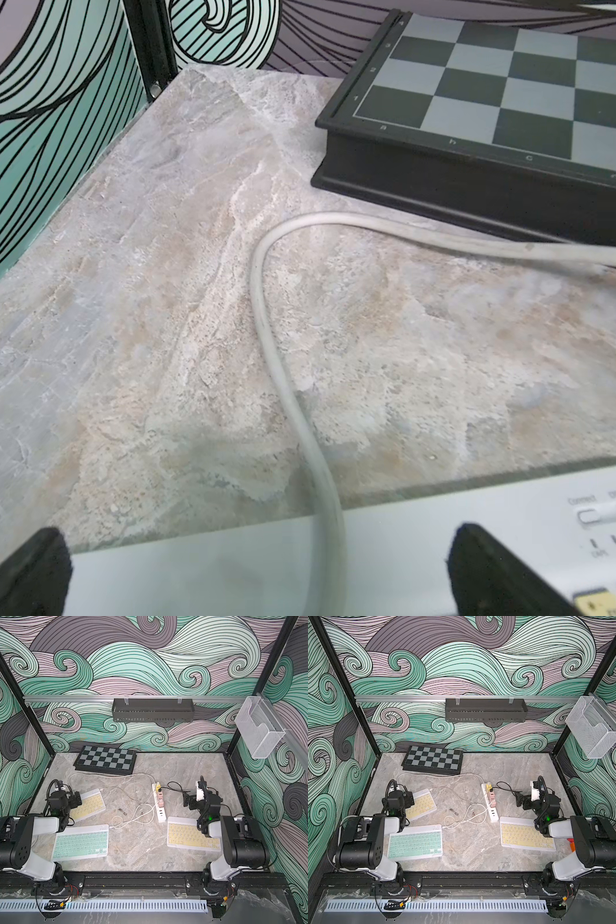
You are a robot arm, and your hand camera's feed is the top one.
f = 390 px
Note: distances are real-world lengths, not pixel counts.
Q1. Work out how far the spot at pixel (389, 566) is from the spot at pixel (296, 369). Roughly is fine.
A1. 0.09 m

Q2. What's the distance from my viewpoint to the spot at pixel (389, 566)? Roughly is fine.
A2. 0.15 m

Q3. So is the spot at pixel (46, 225) further from the camera than 0.6 m, would you say? True or false?
A3. False

